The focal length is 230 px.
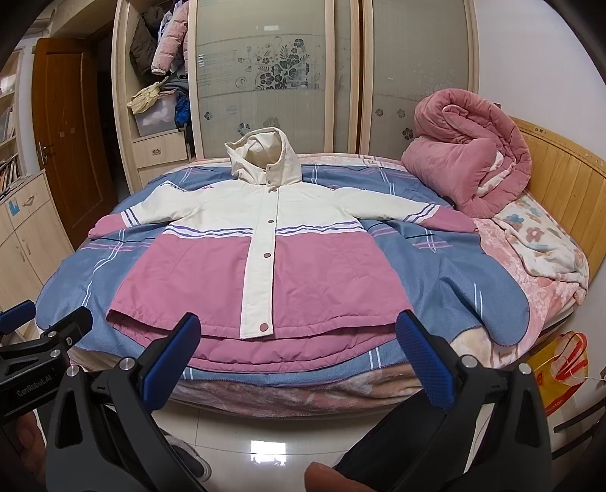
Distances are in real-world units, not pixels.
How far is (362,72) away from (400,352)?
1407 millimetres

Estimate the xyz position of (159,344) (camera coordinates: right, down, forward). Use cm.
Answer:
(-6.0, 4.2, 8.0)

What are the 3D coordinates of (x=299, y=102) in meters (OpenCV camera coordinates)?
(-0.001, -0.816, 1.140)

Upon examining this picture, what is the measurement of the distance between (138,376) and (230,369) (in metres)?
0.311

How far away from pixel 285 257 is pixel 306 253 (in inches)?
1.84

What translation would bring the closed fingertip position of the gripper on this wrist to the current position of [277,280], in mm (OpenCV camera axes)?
(-42, 26, 297)

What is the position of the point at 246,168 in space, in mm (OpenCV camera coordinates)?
(-194, -281, 795)

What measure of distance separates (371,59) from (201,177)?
114.7 centimetres

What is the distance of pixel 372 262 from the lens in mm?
463

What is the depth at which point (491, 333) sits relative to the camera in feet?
1.083

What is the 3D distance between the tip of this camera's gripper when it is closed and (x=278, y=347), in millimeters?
251

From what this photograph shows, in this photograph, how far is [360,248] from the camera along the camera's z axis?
0.499 meters

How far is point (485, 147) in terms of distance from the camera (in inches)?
26.93

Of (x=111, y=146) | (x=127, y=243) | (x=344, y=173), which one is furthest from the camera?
(x=111, y=146)

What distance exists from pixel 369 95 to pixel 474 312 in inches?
49.64

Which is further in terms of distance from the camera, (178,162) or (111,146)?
(111,146)

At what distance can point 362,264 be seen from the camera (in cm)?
45.6

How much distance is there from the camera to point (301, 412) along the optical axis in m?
0.381

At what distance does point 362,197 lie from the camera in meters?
0.700

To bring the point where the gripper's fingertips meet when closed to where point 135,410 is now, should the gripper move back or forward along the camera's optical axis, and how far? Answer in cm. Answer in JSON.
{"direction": "back", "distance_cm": 8.7}

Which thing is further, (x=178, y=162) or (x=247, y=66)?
(x=178, y=162)

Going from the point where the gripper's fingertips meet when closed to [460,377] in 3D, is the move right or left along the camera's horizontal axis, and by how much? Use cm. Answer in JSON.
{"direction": "right", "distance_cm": 5.6}

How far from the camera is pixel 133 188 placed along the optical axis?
4.376ft

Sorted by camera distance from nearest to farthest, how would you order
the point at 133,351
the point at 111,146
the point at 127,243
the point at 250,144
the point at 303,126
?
1. the point at 133,351
2. the point at 127,243
3. the point at 250,144
4. the point at 303,126
5. the point at 111,146

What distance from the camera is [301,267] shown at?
452mm

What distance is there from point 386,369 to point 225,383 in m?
0.274

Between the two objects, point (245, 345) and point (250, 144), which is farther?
point (250, 144)
